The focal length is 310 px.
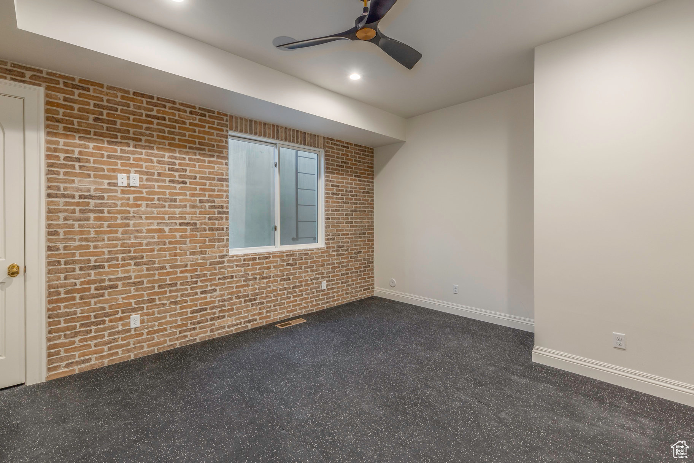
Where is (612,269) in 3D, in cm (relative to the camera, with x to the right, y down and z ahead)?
(211, 30, 244)

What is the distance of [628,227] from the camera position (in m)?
2.36

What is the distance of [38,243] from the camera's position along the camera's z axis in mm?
2408

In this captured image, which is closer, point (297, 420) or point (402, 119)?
point (297, 420)

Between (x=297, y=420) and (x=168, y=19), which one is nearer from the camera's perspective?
(x=297, y=420)

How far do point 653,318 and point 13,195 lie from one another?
4.88 metres

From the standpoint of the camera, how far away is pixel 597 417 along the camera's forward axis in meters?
1.99

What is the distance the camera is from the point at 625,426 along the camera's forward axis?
1.90m

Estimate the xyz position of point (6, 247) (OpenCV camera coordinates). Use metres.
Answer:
(-2.57, 0.12, 2.32)

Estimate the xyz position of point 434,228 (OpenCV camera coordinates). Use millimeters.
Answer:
(1264, -44, 4457)

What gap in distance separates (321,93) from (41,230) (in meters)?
2.92

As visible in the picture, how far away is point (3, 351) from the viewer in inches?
91.2

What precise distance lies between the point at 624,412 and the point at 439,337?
1.59 m

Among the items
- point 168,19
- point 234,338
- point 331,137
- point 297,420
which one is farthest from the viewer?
point 331,137

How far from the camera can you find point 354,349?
3064 millimetres

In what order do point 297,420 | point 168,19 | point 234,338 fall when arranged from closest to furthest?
1. point 297,420
2. point 168,19
3. point 234,338

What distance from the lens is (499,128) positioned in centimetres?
376

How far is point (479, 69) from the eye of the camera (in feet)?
10.5

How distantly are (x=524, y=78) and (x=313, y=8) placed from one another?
96.1 inches

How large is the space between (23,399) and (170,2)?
302 centimetres

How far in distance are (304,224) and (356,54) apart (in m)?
2.28

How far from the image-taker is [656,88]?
2.25 m

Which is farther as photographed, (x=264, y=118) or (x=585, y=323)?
(x=264, y=118)
